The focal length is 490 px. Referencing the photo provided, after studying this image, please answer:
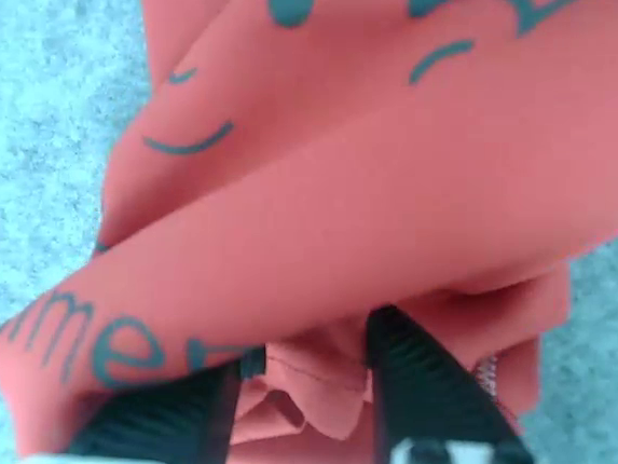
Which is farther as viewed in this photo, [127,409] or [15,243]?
[15,243]

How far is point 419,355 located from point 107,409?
62 millimetres

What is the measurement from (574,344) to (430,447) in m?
0.099

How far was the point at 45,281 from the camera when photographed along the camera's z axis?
0.164 meters

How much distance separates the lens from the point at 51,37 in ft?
0.485

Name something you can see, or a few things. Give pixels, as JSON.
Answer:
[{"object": "red shirt", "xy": [382, 185]}]

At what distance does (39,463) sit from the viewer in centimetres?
7.2

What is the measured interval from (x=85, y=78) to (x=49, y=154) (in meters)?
0.028

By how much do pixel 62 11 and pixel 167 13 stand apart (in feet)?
0.116

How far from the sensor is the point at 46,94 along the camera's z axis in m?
0.151

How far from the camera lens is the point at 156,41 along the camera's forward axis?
5.59 inches

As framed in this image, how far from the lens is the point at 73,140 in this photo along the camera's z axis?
15.4 centimetres

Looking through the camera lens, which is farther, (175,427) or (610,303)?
(610,303)

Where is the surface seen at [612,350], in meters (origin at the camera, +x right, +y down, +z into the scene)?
(0.094, 0.037, 0.155)

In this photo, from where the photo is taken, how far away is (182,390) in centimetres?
9.5

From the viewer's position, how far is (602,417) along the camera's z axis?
15.9 cm

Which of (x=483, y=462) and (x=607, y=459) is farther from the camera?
(x=607, y=459)

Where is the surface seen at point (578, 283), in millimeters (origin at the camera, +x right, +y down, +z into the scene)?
(82, 16, 151)
